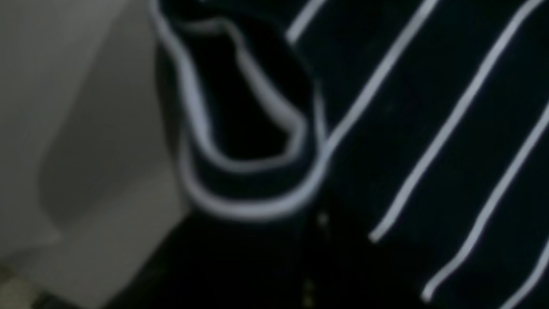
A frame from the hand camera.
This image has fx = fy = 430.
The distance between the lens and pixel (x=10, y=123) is 10.5 cm.
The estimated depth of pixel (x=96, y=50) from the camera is 10.8 cm.
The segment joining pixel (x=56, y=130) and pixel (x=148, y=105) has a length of 2.3 cm.
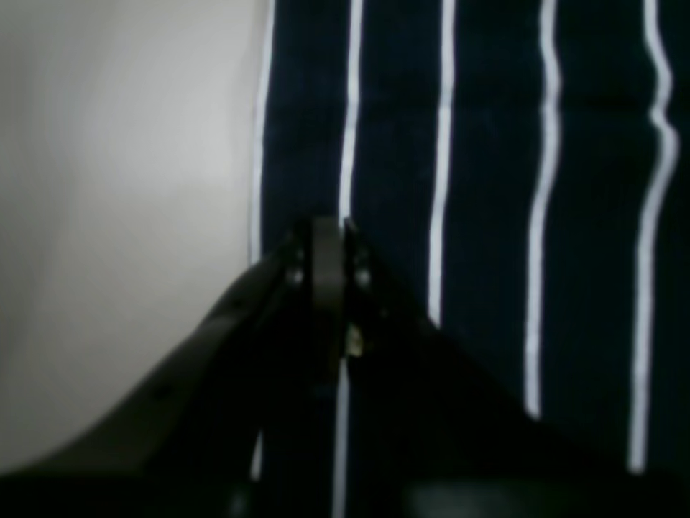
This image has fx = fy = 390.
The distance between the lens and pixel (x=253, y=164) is 13.3 cm.
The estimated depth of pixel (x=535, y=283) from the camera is 13.5 cm.
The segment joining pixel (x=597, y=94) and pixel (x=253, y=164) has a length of 12.1 cm.
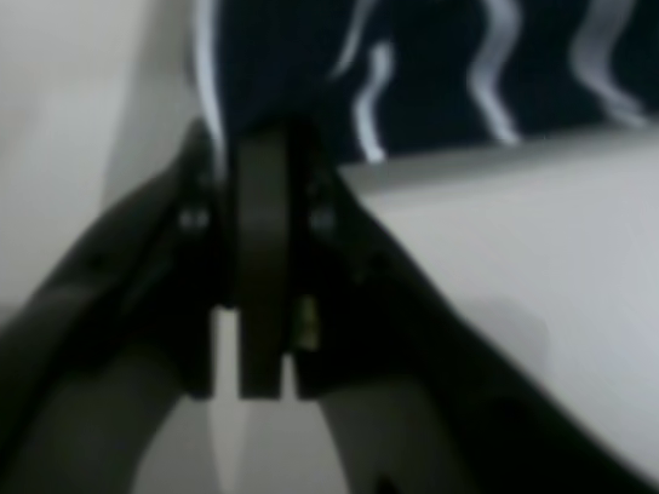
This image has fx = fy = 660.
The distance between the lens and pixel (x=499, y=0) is 14.7 cm.
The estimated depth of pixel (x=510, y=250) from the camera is 17.2 cm.
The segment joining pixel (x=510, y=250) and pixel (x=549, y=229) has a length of 1.1 cm.
